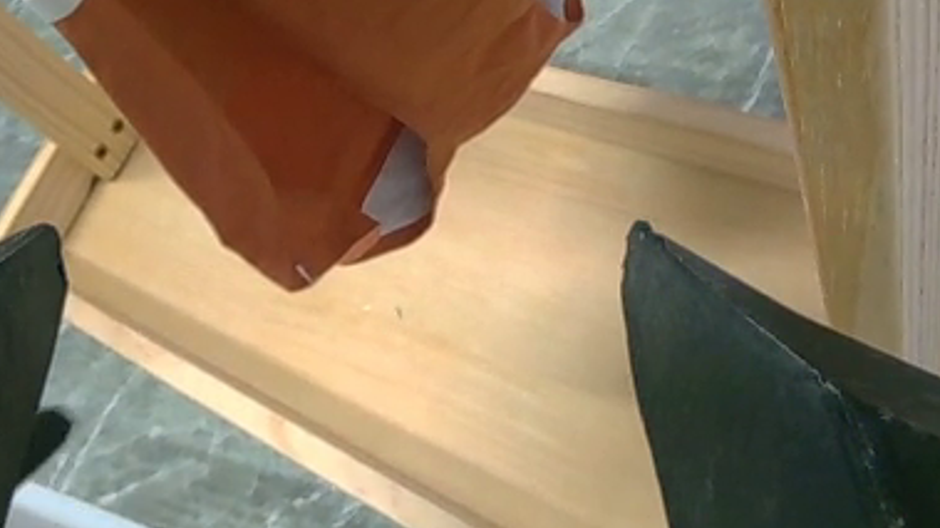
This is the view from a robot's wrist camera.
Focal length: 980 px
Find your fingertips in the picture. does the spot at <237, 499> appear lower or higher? lower
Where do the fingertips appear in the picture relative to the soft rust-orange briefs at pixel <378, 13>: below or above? below
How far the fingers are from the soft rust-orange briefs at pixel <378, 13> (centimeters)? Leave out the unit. 11.6
